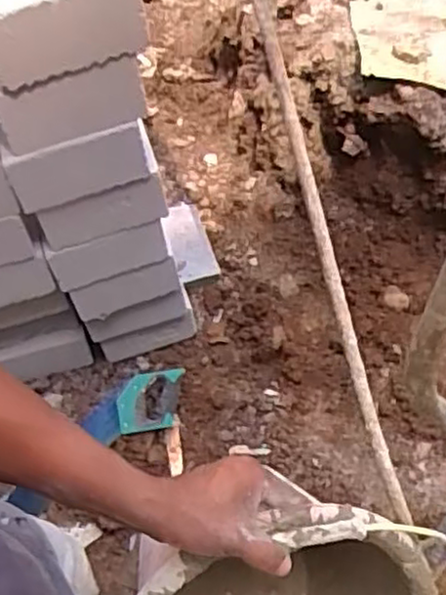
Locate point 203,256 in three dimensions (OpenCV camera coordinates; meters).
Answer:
(-0.051, -0.093, 1.732)

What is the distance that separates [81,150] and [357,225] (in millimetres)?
857

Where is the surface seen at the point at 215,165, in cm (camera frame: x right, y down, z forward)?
(-2.6, -35.1, 197.8)

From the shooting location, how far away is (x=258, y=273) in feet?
5.69

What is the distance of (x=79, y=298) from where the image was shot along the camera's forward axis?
131.8 centimetres

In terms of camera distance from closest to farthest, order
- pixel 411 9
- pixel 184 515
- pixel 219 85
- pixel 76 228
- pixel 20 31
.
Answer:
1. pixel 184 515
2. pixel 20 31
3. pixel 76 228
4. pixel 411 9
5. pixel 219 85

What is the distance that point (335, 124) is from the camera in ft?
5.48

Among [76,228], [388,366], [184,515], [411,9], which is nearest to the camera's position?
[184,515]

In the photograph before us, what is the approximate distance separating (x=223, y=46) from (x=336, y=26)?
1.810ft

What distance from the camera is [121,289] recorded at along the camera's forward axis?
134.1 cm

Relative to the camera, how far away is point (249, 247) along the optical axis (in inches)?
69.87

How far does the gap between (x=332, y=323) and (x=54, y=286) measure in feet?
2.23

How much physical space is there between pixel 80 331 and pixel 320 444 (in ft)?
1.83

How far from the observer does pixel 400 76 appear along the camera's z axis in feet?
5.11

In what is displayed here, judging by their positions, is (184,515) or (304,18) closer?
(184,515)

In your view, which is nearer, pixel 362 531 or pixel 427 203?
pixel 362 531

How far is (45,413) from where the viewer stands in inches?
19.06

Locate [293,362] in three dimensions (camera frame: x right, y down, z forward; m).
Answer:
(0.149, 0.146, 1.525)

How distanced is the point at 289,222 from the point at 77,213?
2.331 feet

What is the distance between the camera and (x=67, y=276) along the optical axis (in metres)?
1.27

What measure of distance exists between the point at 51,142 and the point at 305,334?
0.81m

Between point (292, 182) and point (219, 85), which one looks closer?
point (292, 182)

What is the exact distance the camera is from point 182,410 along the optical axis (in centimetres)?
150.0
